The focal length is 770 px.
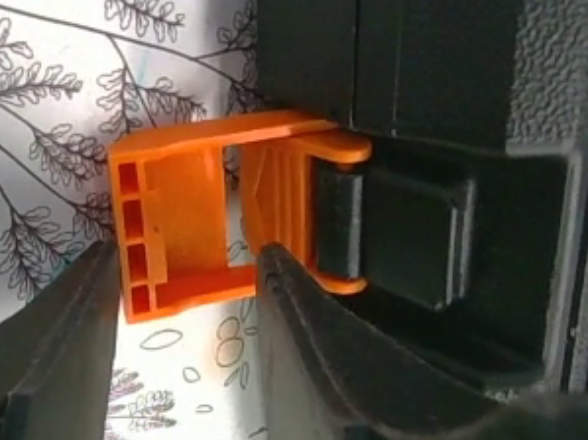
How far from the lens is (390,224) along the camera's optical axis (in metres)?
0.143

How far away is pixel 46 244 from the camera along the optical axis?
0.450 feet

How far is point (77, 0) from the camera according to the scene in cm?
12.7

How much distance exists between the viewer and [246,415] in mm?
197

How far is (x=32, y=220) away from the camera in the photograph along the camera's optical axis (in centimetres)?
13.3

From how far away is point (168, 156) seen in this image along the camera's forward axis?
0.144 m

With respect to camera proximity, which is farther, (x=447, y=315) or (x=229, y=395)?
(x=229, y=395)

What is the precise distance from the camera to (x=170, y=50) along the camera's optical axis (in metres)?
0.144

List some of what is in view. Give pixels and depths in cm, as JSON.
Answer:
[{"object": "orange latch", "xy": [181, 220], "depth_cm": 14.9}]

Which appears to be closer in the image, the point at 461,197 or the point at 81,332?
the point at 81,332

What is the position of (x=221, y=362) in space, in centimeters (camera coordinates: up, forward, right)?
(-3.4, 18.4, -1.8)

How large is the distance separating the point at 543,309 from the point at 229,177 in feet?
0.216

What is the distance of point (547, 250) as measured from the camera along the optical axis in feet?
0.442

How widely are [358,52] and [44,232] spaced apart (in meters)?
0.065

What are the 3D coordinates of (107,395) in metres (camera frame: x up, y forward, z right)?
(-0.029, 0.126, -0.031)

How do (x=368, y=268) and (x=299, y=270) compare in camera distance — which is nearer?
(x=299, y=270)

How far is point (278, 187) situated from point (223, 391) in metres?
0.061

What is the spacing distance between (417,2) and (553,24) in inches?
0.80
